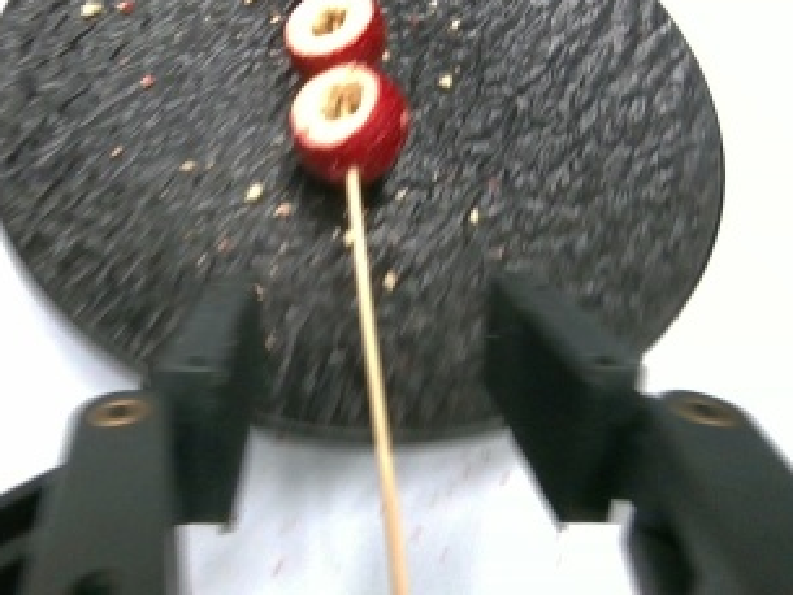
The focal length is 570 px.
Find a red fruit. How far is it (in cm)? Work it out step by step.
Pixel: (349, 115)
Endpoints: (320, 179), (374, 72)
Size in pixels = sqrt((374 - 320)^2 + (179 - 72)^2) = 120 px
True size ≈ 3.0 cm
Distance = focal length * true size / size in pixels = 570 * 3.0 / 120 = 14.2 cm
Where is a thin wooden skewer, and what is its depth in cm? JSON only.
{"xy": [365, 307], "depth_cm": 13.3}
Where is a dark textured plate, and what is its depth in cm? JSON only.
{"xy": [565, 144], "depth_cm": 16.9}
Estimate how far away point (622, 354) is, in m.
0.072
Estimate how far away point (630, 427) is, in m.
0.071
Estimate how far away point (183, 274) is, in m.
0.139
